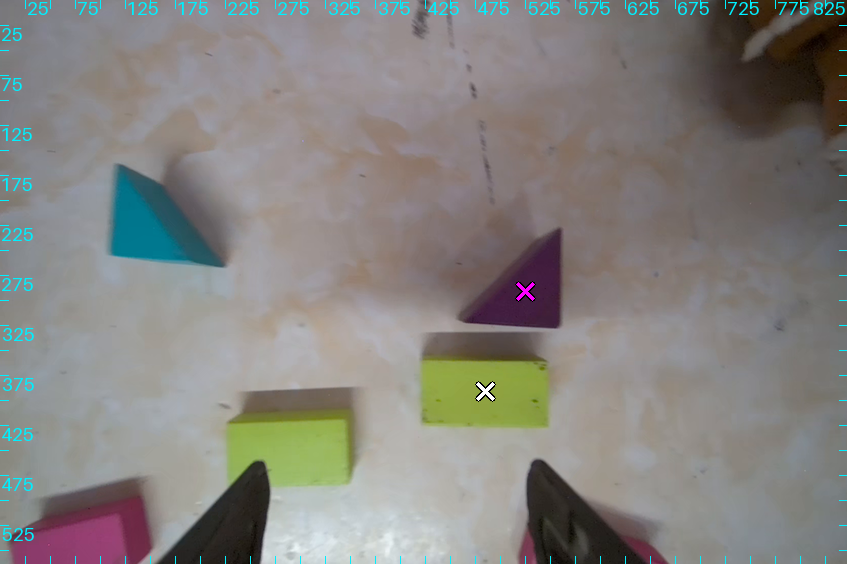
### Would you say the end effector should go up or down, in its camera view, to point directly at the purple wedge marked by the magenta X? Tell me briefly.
Up in the wrist-cam view.

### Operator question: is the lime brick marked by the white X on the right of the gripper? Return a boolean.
True

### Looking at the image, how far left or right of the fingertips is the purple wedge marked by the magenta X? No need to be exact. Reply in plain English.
Roughly 6 centimeters right for the purple wedge marked by the magenta X.

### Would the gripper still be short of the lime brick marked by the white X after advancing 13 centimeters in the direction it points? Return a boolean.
False

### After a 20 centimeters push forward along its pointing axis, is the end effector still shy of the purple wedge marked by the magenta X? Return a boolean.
False

